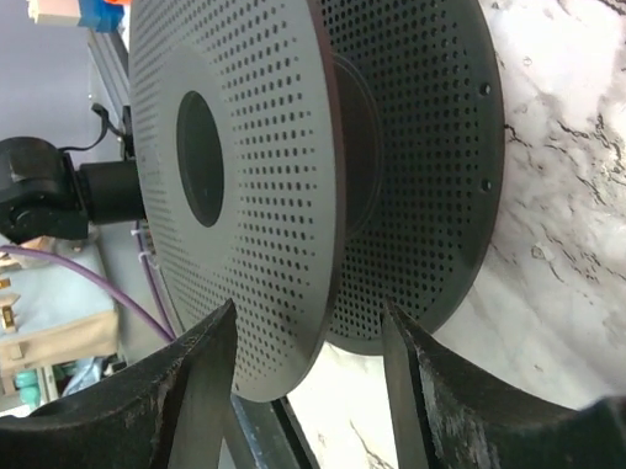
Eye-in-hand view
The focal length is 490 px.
The camera depth at the black perforated spool at (x=253, y=139) is 15.0 centimeters.
The spot at pixel (x=80, y=219) lies at roughly 44.9 centimeters from the camera.
In the comparison between the spot at pixel (x=545, y=164) and the spot at pixel (x=426, y=207), the closer to the camera is the spot at pixel (x=545, y=164).
Taking the spot at pixel (x=284, y=384) as the reference, the spot at pixel (x=354, y=31) is farther away by 3.3 centimeters.
The spot at pixel (x=553, y=240) appears at a camera distance of 14.2 centimeters.
distance from the black perforated spool at (x=253, y=139) to the spot at pixel (x=105, y=186) is roughly 35.9 centimeters
From the spot at pixel (x=553, y=240) to the spot at pixel (x=354, y=31) it is 11.3 centimeters.
The distance separating the spot at pixel (x=284, y=384) and the spot at pixel (x=545, y=164) is roughly 10.8 centimeters.
